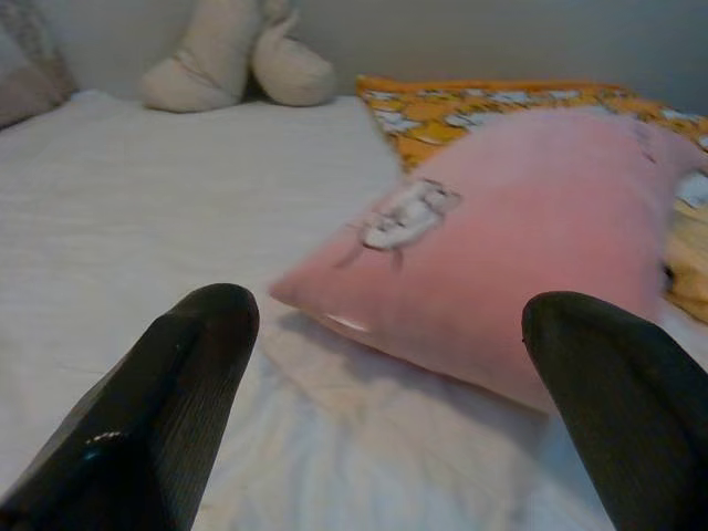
Input: Tell me the distance from the camera to the spot at (573, 279). (Unit: inches) Just the number.
Output: 10.0
Input: Is the spot at (222, 28) farther from the camera than the spot at (592, 248), or is it the other way around?
Output: spot at (222, 28)
Input: Tell me how far into the scene the spot at (660, 187) sits, measured from the camera. (Unit: inches) Just the number.
Output: 13.2
Input: Which is closest to the camera between the spot at (173, 392) and the spot at (59, 145)?
Output: spot at (173, 392)
Input: How far back from the lens is the spot at (157, 77)? (Unit: inches) Just the number.
Output: 40.0
Input: The spot at (592, 248) is how far from the spot at (222, 28)? (Unit: inches) Just the number.
Output: 39.1
